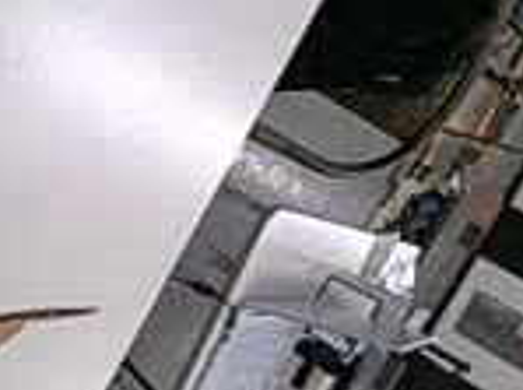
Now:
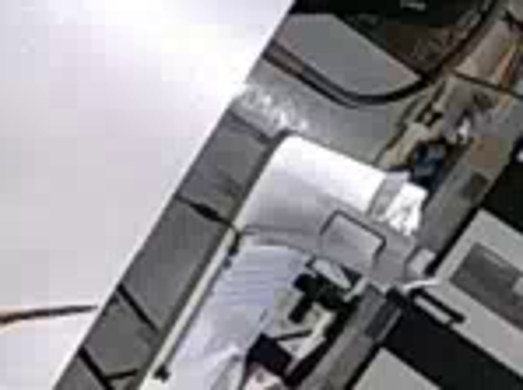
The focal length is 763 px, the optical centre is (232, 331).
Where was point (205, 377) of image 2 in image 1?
out of view
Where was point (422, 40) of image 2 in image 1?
[401, 109]
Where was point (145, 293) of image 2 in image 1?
[150, 365]
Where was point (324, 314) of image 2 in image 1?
[326, 378]
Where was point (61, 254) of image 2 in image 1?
[58, 351]
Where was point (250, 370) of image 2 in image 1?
out of view
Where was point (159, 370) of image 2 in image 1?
out of view
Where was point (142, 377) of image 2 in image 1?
out of view
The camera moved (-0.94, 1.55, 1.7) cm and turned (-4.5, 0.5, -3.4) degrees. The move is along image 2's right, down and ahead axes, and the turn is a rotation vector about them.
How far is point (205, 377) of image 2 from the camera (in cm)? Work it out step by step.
In image 1: out of view, so can't triangulate
Depth ≈ 132.8 cm
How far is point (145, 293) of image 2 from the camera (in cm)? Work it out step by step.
In image 1: (150, 365)
Lens distortion: small
With the camera's turn undone = (150, 365) rotated by (4.5, -0.5, 3.4) degrees = (143, 300)
Shift in y = 300 - 293 = 7 px, too small to triangulate
Depth ≈ 277.3 cm
